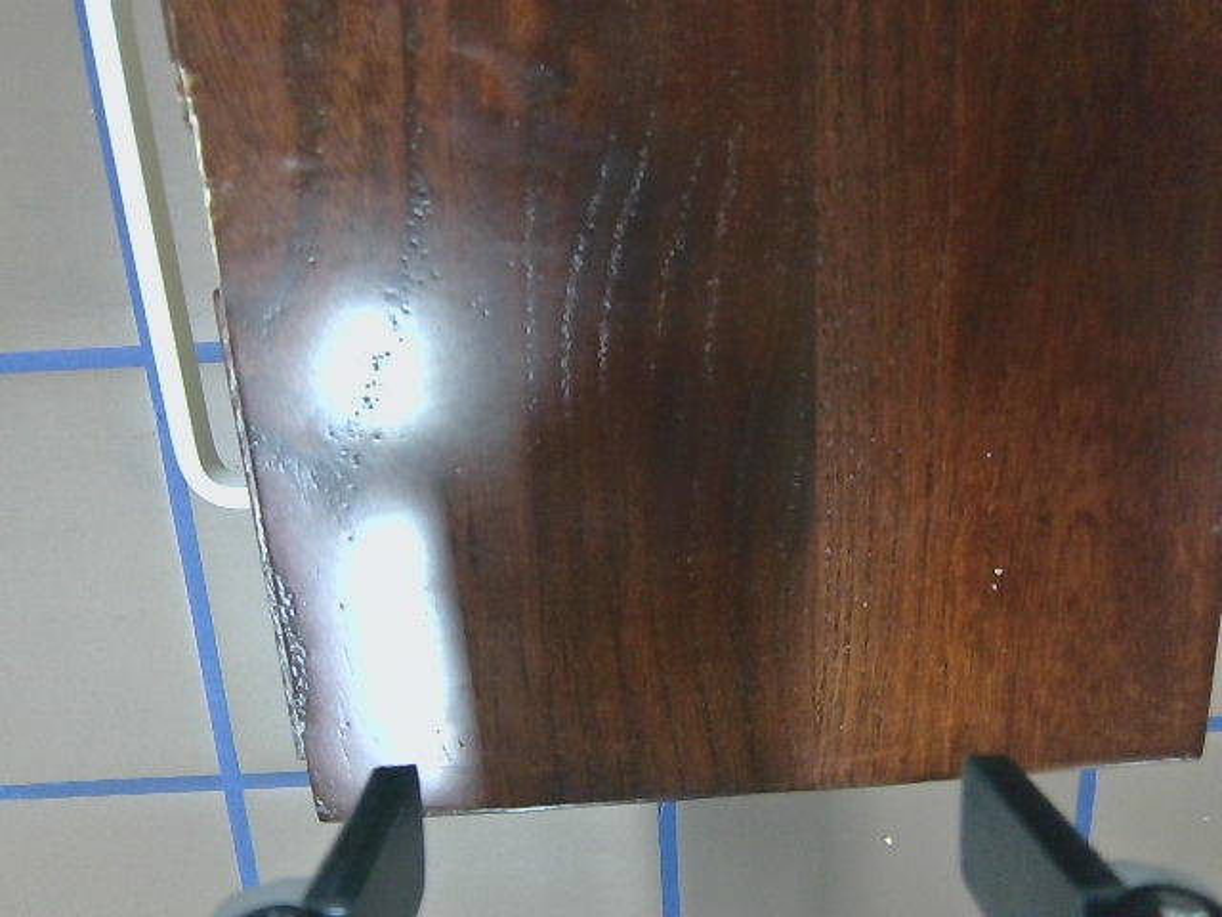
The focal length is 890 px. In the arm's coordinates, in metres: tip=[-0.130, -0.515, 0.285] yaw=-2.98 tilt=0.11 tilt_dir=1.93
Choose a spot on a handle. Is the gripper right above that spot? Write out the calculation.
Handle: pixel (111, 33)
Where the gripper would land: (656, 606)
Offset right in the picture: about -0.150 m
Offset up in the picture: about 0.158 m
Picture right, in the arm's axes = (cos(yaw), sin(yaw)) = (cos(-2.98), sin(-2.98)) = (-0.987, -0.161)
Picture up, in the arm's axes = (-sin(yaw), cos(yaw)) = (0.161, -0.987)
Move = offset right * picture right + offset up * picture up = -0.150 * (-0.987, -0.161) + 0.158 * (0.161, -0.987) = (0.173, -0.132) m
New position = tip + move = (-0.130, -0.515) + (0.173, -0.132) = (0.043, -0.647) m
Distance to move = sqrt(0.173^2 + (-0.132)^2) = 0.218 m
Lined up (within 0.02 m)? 0.218 >= 0.02, so no
